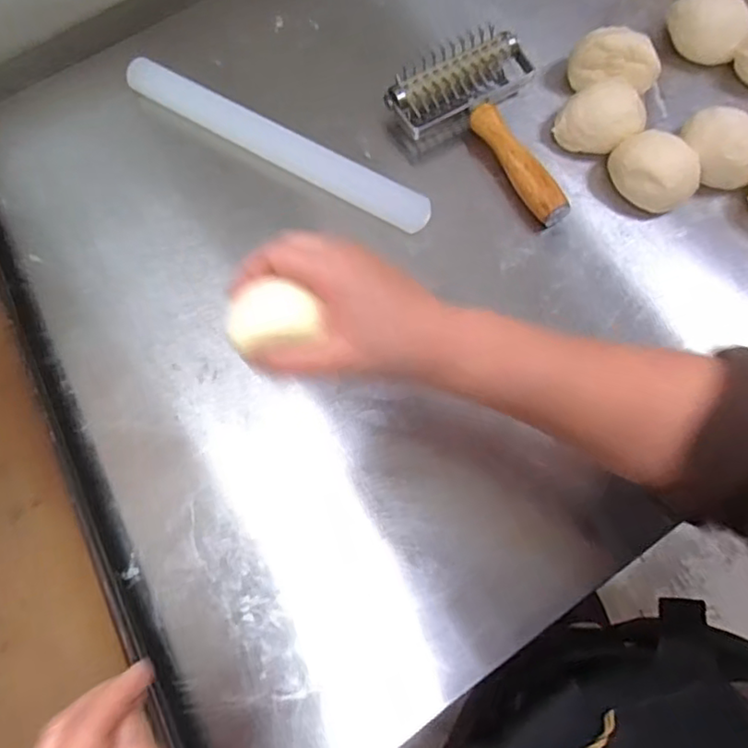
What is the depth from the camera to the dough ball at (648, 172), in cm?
50.9
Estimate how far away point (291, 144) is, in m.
0.547
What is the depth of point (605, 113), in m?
0.500
